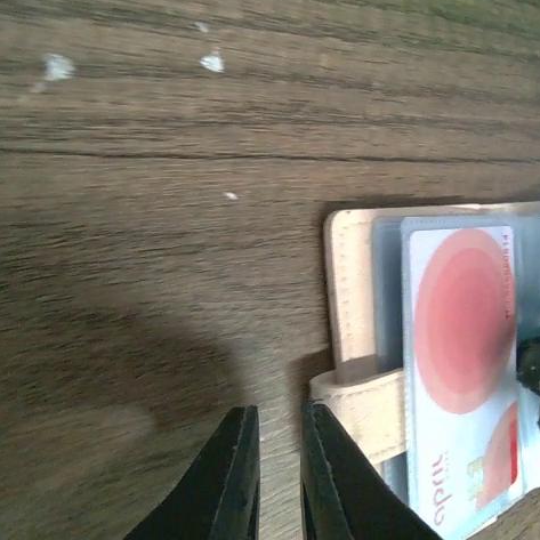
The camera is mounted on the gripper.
Tell me how much farther the gripper must advance to line up with the pink card. Give it in inches. 1.3 inches
distance left right from fingers to the pink card (inches)? Right by 2.0 inches
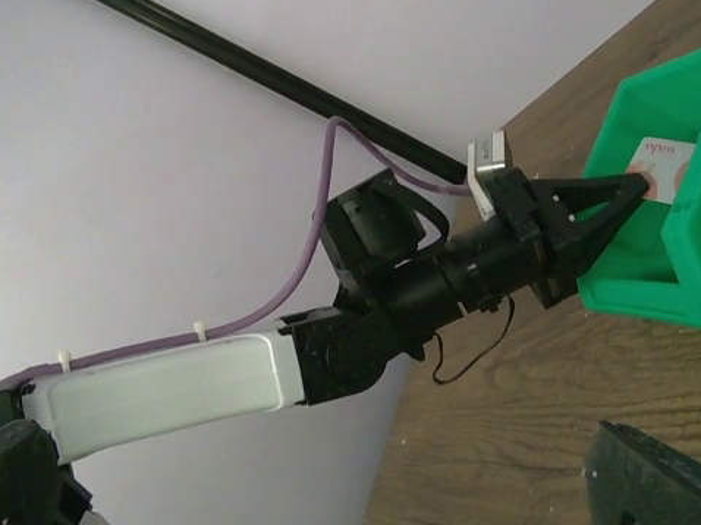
Tell me how much farther the gripper must advance to line up with the card. Give it in inches. 12.9 inches
distance left right from fingers to the card (inches)? Right by 9.6 inches
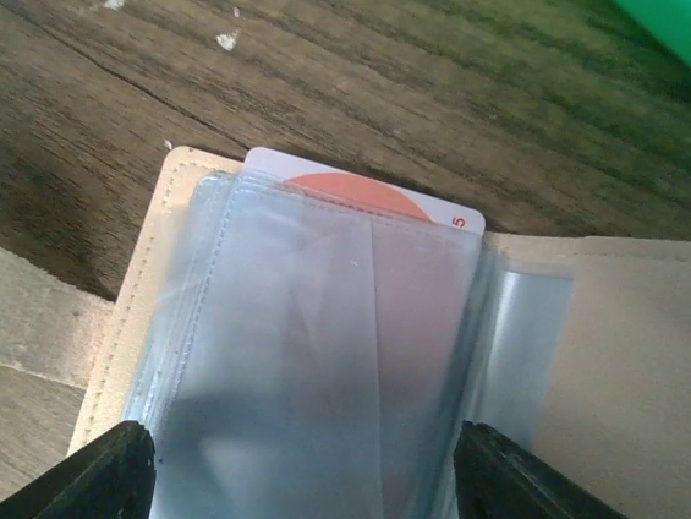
Tell me how much farther the gripper must advance to line up with the card at (301,171). Give it in inches. 1.3 inches
